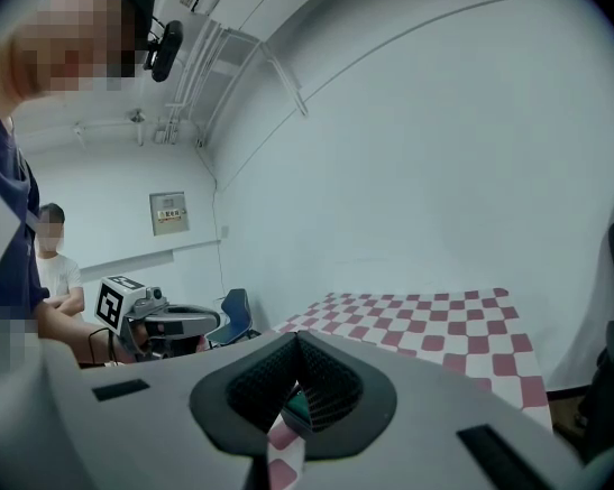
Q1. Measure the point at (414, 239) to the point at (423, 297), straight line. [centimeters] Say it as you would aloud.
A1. Twenty-nine centimetres

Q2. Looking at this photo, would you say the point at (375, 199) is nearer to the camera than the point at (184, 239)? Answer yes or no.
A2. Yes

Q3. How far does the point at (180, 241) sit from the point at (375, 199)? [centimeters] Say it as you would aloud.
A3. Two hundred twenty-six centimetres

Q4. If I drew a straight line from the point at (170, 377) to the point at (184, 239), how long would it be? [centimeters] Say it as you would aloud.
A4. Two hundred forty-four centimetres

